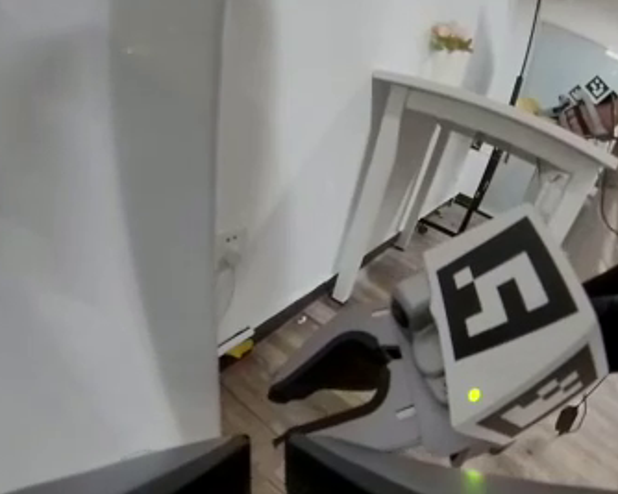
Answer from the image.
[request] What is the distance between the camera and the spot at pixel (93, 232)? (Unit: cm) Digits only.
[reply] 5.6
[request] what is distance of the spot at pixel (141, 306) to the camera
(Unit: cm) Digits only.
[reply] 7.1
[request] If you measured from the camera, would the spot at pixel (326, 132) or the spot at pixel (259, 193) be closer?
[reply] spot at pixel (259, 193)
[request] If I'm looking through this camera, how far away is the spot at pixel (295, 476)? (Unit: cm) Digits only.
[reply] 8.1
[request] From the camera, how far is the spot at pixel (50, 265)? (Unit: cm) Digits only.
[reply] 5.5
[request] Compute the depth of the spot at pixel (191, 278) in camera coordinates. (Unit: cm) Digits only.
[reply] 7.4
